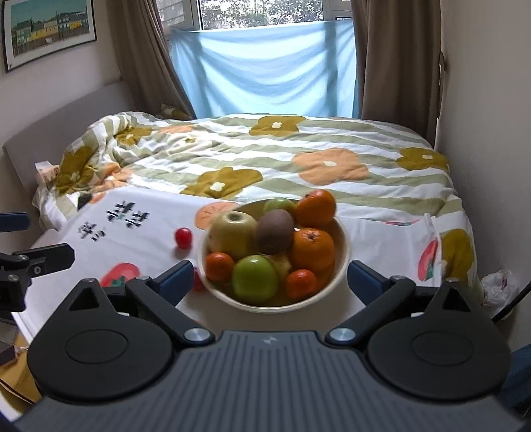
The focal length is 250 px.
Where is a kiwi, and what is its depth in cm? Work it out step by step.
Pixel: (274, 231)
Opposite edges: (255, 231), (294, 231)
Apparent size = 294 - 255 = 39 px
True size ≈ 4.6 cm
Depth = focal length * true size / apparent size = 250 * 4.6 / 39 = 29.5 cm
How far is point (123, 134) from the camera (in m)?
1.26
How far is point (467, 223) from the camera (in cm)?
53.5
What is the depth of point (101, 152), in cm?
103.9
